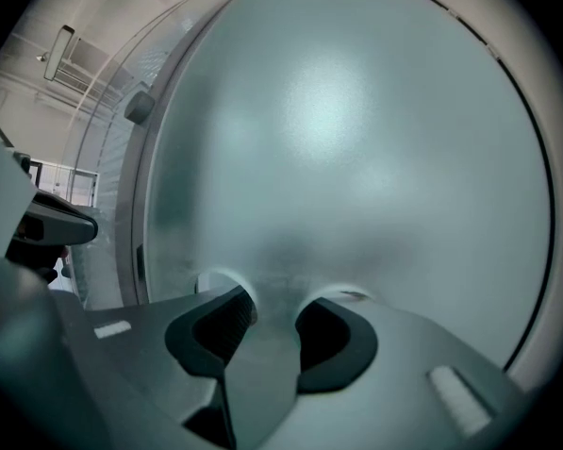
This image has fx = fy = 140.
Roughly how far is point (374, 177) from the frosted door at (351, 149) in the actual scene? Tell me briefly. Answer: I get 2.9 centimeters.
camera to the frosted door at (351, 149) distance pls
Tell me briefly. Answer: Its depth is about 9.9 centimeters.
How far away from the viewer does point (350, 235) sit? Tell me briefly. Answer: 10.5 centimeters from the camera.
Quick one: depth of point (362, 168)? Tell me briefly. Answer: The depth is 10.0 centimeters.
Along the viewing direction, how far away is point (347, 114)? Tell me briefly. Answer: 9.6 centimeters or so.
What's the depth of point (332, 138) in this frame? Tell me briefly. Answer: About 9.9 centimeters.
